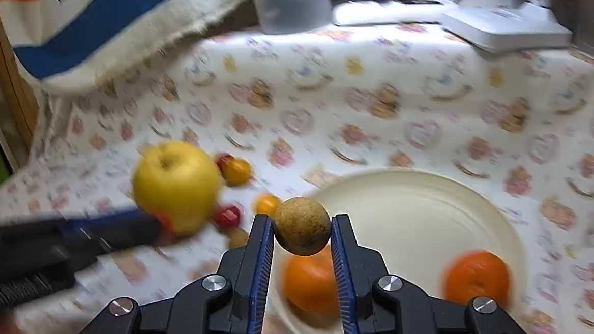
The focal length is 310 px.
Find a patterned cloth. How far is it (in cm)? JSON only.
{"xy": [568, 140], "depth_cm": 22.8}
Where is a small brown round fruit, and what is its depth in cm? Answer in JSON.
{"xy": [300, 220], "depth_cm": 11.6}
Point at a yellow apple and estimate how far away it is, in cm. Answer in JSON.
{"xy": [175, 179], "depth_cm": 24.8}
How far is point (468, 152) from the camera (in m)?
0.282
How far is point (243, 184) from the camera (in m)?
0.339
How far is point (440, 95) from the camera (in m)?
0.266
